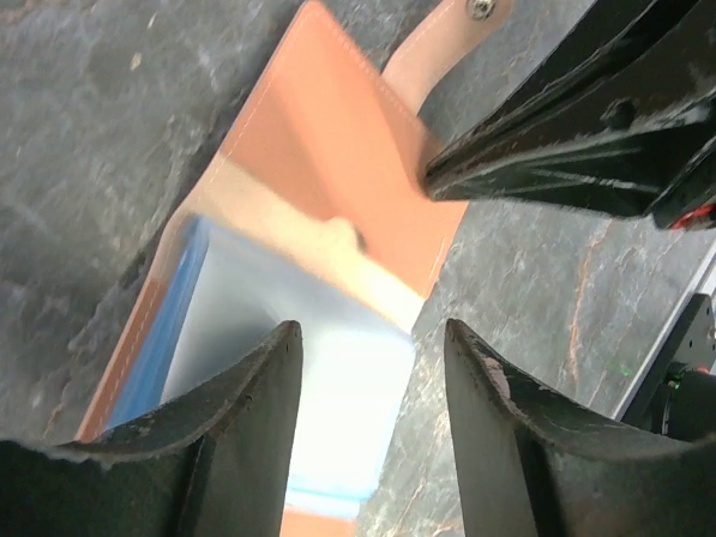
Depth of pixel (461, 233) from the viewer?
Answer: Depth: 22.5 cm.
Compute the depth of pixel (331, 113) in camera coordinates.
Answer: It's 17.4 cm away.
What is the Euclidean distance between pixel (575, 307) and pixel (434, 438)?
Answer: About 12.3 cm, straight-line.
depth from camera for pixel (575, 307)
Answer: Around 29.2 cm.
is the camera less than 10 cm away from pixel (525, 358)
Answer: nope
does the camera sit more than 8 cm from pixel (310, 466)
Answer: yep
